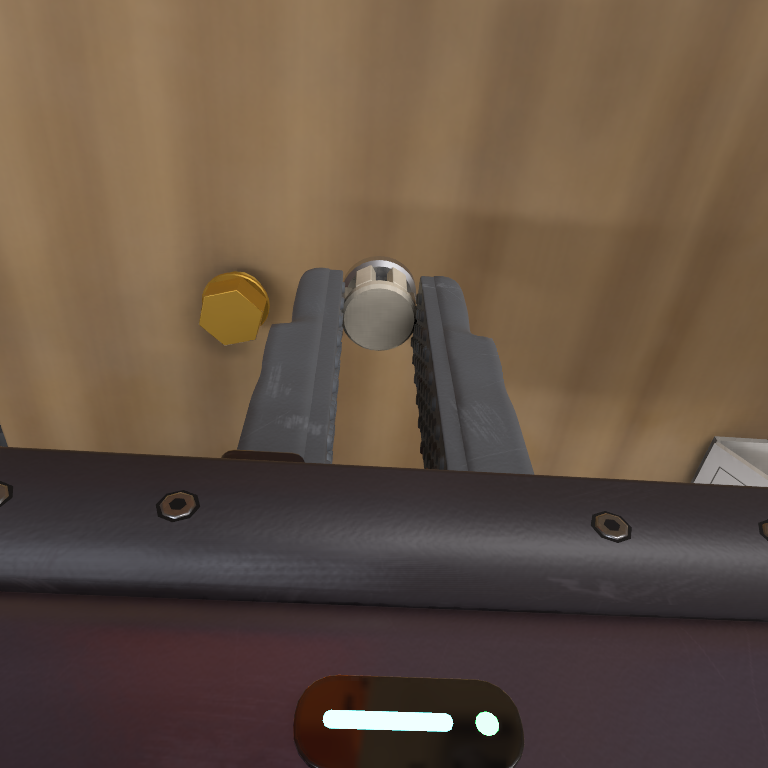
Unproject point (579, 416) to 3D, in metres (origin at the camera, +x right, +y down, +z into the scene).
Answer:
(0.091, 0.015, 0.290)

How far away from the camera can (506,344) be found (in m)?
0.267

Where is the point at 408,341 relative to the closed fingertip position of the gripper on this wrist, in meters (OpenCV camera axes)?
(0.012, 0.002, 0.102)

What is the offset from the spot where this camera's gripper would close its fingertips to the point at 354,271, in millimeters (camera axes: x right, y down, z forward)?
(-6, -9, 0)

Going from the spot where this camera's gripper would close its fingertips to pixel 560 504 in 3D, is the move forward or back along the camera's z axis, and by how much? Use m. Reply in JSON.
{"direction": "back", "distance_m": 0.087}

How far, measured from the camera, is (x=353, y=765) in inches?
1.91

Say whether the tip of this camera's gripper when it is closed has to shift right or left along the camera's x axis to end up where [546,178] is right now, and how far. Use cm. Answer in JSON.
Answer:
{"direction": "right", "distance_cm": 6.0}

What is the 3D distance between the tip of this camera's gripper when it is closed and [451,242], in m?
0.088

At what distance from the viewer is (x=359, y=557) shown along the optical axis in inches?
2.63

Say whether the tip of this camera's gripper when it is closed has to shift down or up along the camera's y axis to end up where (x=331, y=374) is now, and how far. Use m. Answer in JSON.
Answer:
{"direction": "down", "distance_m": 0.018}

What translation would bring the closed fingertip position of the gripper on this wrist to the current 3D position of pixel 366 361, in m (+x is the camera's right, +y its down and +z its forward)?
(-0.006, 0.010, 0.108)

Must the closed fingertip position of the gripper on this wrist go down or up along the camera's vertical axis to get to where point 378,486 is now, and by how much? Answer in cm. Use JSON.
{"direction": "down", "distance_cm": 3.3}

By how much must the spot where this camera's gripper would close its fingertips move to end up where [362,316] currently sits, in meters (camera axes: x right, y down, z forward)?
(-0.004, 0.003, -0.007)

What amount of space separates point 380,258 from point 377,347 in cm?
2.3

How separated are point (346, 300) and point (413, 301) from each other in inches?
0.66

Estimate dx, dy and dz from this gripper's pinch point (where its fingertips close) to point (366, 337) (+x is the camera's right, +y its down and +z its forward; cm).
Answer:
(-0.3, 0.8, -0.4)

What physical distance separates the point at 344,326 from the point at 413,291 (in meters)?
0.022

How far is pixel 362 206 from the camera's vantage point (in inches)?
9.08

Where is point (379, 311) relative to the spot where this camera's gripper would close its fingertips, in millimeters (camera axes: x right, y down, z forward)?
(0, 2, -8)

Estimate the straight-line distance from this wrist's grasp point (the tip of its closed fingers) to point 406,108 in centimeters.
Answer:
8.8
